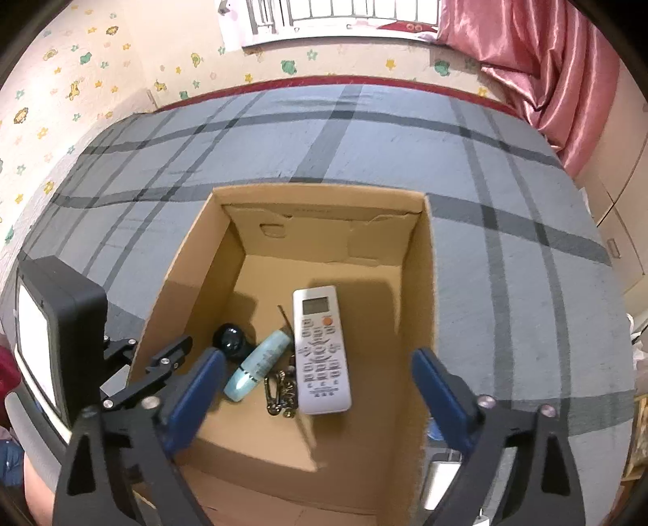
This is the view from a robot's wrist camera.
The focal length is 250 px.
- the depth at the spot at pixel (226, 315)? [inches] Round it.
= 11
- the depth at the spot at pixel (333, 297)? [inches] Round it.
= 10
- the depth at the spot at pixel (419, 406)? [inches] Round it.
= 6
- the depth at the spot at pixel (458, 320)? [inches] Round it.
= 10
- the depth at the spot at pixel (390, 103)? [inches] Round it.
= 21
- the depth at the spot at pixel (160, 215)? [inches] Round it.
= 16
